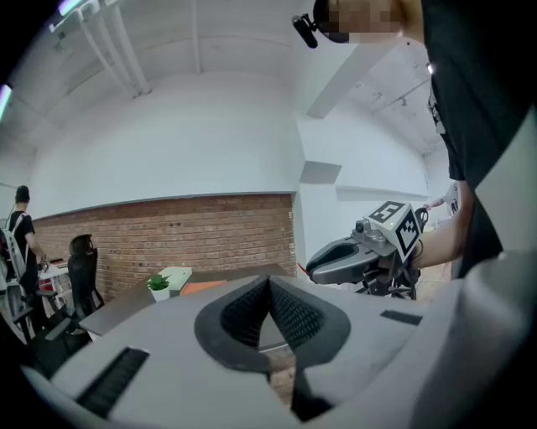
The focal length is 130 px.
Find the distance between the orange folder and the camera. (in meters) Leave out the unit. 0.592
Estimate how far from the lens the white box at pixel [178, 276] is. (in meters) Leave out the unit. 0.766
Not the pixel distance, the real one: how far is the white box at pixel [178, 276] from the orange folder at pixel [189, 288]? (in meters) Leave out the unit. 0.279
